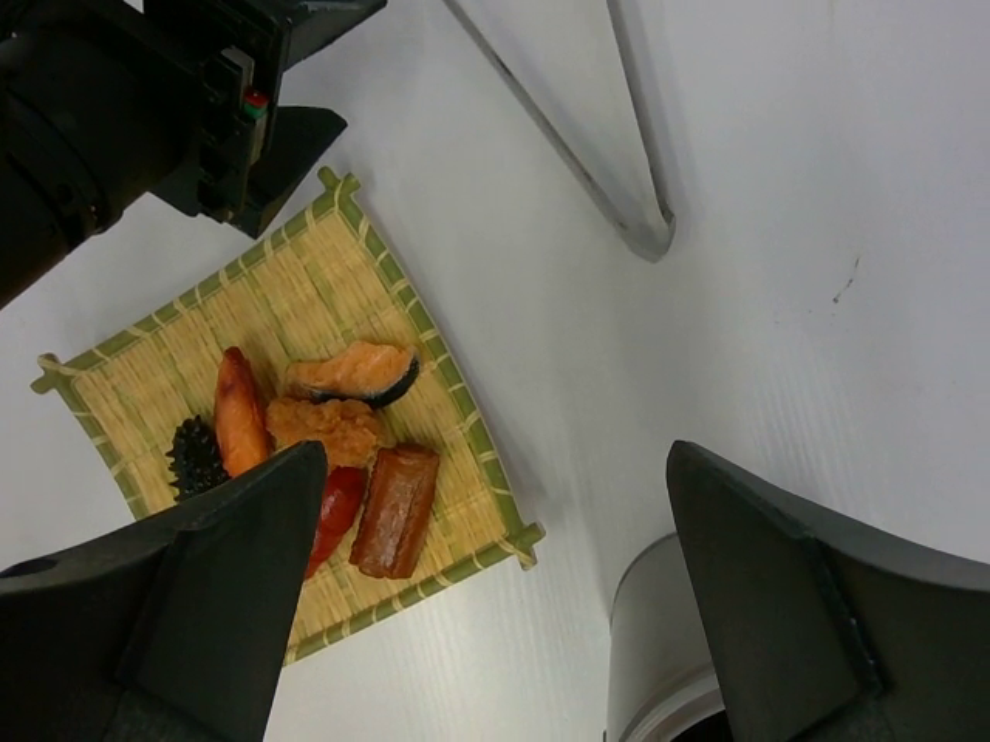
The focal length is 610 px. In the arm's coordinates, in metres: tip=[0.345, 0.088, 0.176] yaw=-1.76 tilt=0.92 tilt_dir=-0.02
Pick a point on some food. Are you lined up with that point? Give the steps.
Food: pixel (348, 435)
Where the gripper would land if lowered vertically: (566, 424)
Offset right in the picture ≈ -0.100 m
Offset up in the picture ≈ -0.004 m
Picture right, in the arm's axes = (cos(yaw), sin(yaw)) = (cos(-1.76), sin(-1.76)) = (-0.188, -0.982)
Picture up, in the arm's axes = (-sin(yaw), cos(yaw)) = (0.982, -0.188)
Move = offset right × picture right + offset up × picture up = -0.100 × (-0.188, -0.982) + (-0.004) × (0.982, -0.188) = (0.015, 0.099) m
Target = tip + move = (0.345, 0.088) + (0.015, 0.099) = (0.360, 0.187) m
Length of the move = √(0.015² + 0.099²) = 0.100 m
Lined up (within 0.02 m)? 0.100 ≥ 0.02, so no
